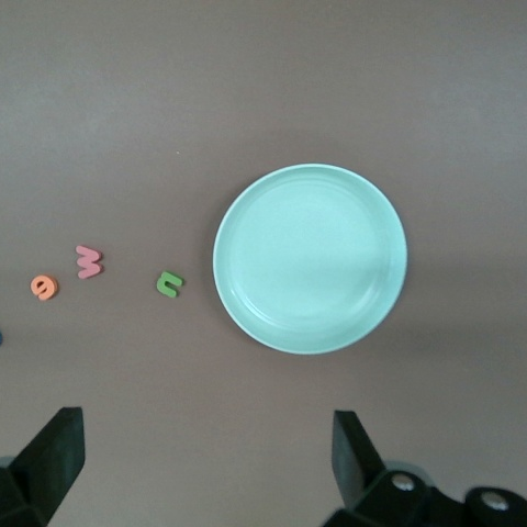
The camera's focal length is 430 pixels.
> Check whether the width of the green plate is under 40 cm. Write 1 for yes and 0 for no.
1
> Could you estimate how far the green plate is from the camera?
45.5 cm
